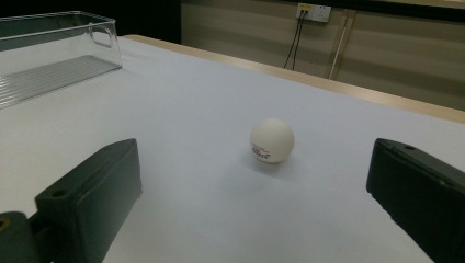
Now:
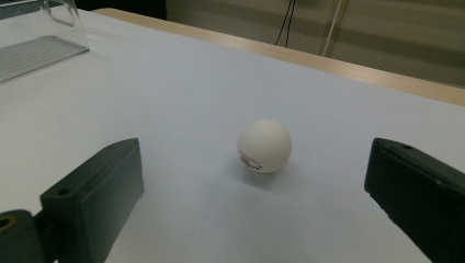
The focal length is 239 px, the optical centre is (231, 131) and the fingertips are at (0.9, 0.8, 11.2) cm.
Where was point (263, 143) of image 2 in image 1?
[271, 135]
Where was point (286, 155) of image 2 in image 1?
[290, 148]
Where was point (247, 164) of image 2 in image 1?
[257, 154]
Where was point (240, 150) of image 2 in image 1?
[252, 142]
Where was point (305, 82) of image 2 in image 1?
[308, 97]
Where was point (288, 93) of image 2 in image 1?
[294, 105]
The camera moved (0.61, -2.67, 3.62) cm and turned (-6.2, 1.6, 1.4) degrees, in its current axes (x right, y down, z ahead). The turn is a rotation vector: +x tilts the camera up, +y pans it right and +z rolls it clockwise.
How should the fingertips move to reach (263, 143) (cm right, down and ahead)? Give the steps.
Match in image 1: (271, 135)
Lens distortion: small
Corrected for the turn = (271, 135) rotated by (6.2, -1.6, -1.4) degrees = (264, 108)
Shift in y = 108 - 143 = -35 px
Pixels from centre = 108 - 131 = -23 px
Depth = (focal length · move down - pixels from centre · move ahead) / shift = (239 · (-2.67) - (-23) · 3.62) / (-35) = (-638.13 - (-83.26)) / (-35) = -554.87 / (-35) = 15.9 cm
Right of the camera = (x - centre x) · depth / focal length = (263 - 231) · 15.9 / 239 = 2.1 cm
Down from the camera = (y - centre y) · depth / focal length = (143 - 131) · 15.9 / 239 = 0.8 cm
Offset = (right, down, depth) - fingertips = (2.1, 0.8, 15.9) - (0.9, 0.8, 11.2) = (1.2, 0.0, 4.7) cm
If I closed now, would that point be between the fingertips? no
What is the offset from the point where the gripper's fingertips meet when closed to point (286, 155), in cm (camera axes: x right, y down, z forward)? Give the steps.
Match in image 1: (290, 148)
Lens distortion: small
Corrected for the turn = (290, 148) rotated by (6.2, -1.6, -1.4) degrees = (283, 121)
Shift in y = 121 - 155 = -34 px
Pixels from centre = 121 - 131 = -10 px
Depth = (focal length · move down - pixels from centre · move ahead) / shift = (239 · (-2.67) - (-10) · 3.62) / (-34) = (-638.13 - (-36.2)) / (-34) = -601.93 / (-34) = 17.7 cm
Right of the camera = (x - centre x) · depth / focal length = (286 - 231) · 17.7 / 239 = 4.1 cm
Down from the camera = (y - centre y) · depth / focal length = (155 - 131) · 17.7 / 239 = 1.8 cm
Offset = (right, down, depth) - fingertips = (4.1, 1.8, 17.7) - (0.9, 0.8, 11.2) = (3.2, 1.0, 6.5) cm
If I closed now, would that point be between the fingertips? no
